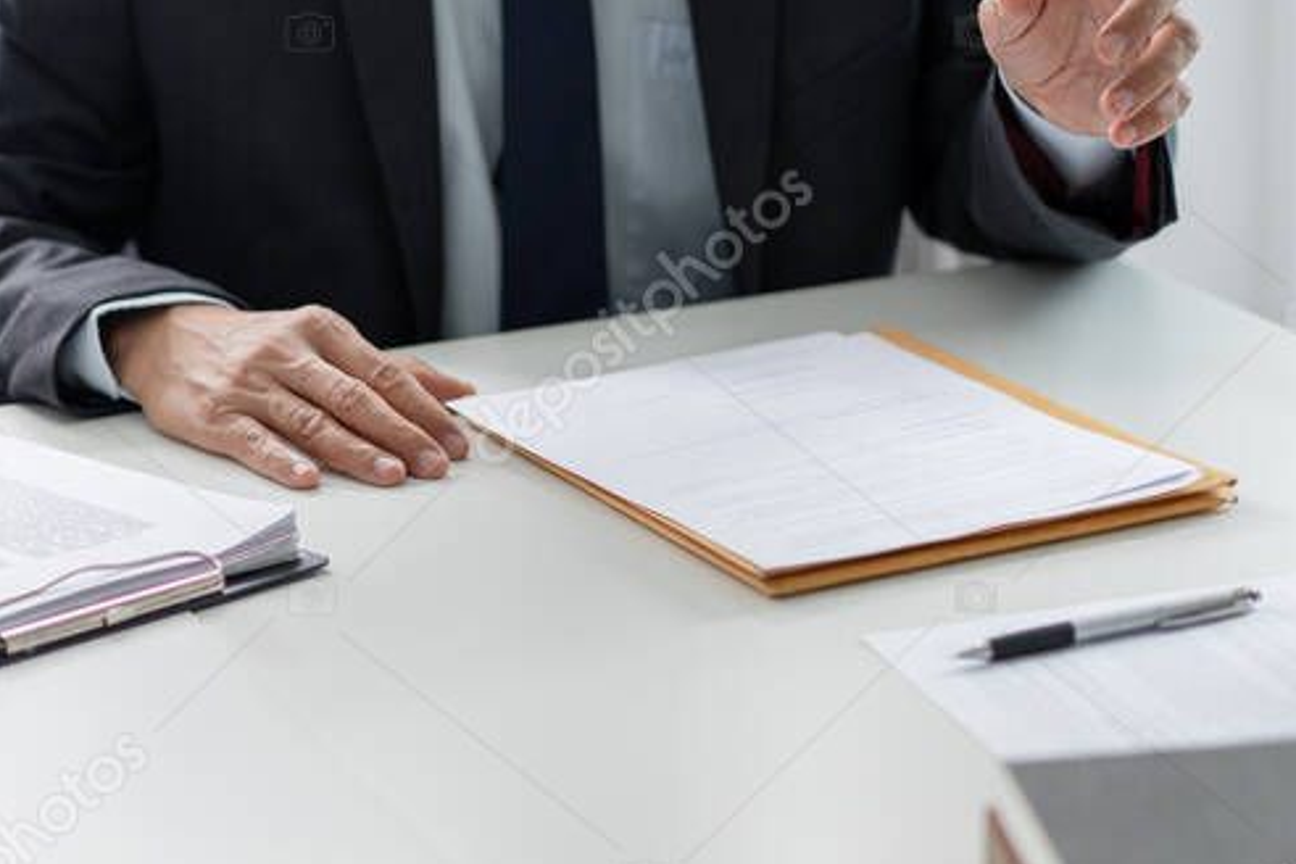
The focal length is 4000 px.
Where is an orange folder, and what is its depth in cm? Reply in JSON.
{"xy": [944, 549], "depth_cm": 159.0}
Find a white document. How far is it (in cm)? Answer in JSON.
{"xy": [1223, 673], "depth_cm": 143.9}
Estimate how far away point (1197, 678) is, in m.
1.436
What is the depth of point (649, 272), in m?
2.113
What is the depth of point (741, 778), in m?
1.393
